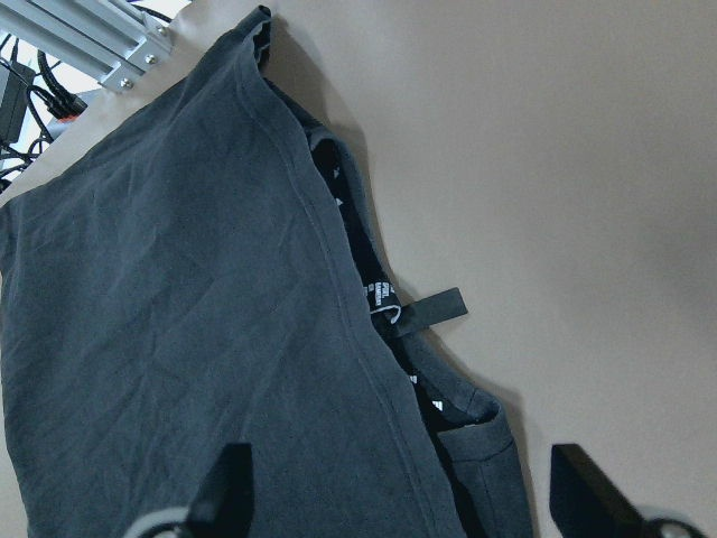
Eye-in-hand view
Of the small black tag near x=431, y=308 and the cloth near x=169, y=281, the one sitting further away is the cloth.
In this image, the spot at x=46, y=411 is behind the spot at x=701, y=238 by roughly 20.0 centimeters.
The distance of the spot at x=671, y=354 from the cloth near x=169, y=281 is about 32.2 centimeters.
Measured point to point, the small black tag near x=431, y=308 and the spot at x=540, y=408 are 7.4 centimeters apart.
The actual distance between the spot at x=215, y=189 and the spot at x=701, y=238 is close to 29.5 centimeters.
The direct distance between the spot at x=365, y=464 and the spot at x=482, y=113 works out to 20.8 centimeters.
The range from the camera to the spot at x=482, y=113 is 29.9 centimeters.
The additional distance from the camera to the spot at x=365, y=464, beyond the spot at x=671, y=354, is 5.8 centimeters.
